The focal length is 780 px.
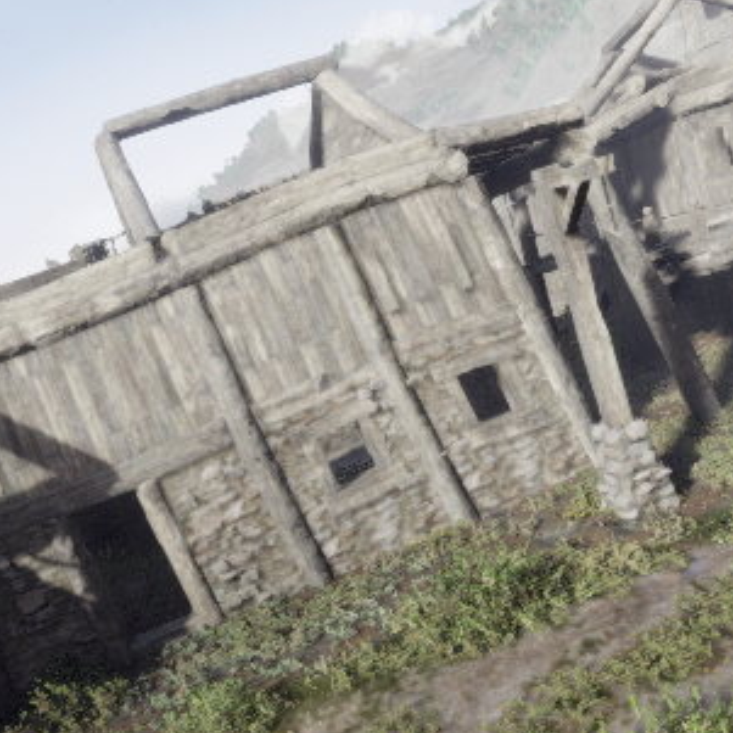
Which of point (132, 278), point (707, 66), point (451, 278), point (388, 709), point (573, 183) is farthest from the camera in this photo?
point (707, 66)

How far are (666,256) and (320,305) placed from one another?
8.04 meters

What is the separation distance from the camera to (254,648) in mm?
10503

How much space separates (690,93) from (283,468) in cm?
1281

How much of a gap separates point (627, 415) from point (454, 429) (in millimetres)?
2633

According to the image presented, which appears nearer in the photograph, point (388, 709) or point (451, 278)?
point (388, 709)

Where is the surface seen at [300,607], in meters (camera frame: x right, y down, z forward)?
(-1.02, 3.58, 11.34)

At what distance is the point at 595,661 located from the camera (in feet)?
25.9

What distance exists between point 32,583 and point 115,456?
224 centimetres

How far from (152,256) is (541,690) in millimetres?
7850

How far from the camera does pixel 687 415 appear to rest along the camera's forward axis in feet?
47.1

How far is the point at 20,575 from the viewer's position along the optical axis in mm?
10872

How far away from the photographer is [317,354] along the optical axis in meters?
12.1

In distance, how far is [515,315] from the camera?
12.8 metres

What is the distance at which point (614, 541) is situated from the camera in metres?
10.6

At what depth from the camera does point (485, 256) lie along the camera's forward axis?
12749mm

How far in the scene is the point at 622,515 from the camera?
433 inches

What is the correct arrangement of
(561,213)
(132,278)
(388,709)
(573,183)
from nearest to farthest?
(388,709)
(573,183)
(561,213)
(132,278)

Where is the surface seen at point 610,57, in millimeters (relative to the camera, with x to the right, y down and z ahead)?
(8108, -10546, 28649)

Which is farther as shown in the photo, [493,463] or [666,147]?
[666,147]

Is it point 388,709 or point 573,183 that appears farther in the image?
point 573,183

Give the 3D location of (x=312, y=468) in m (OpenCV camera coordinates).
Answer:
(-0.88, 1.59, 11.93)

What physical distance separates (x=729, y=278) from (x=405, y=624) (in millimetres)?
12708
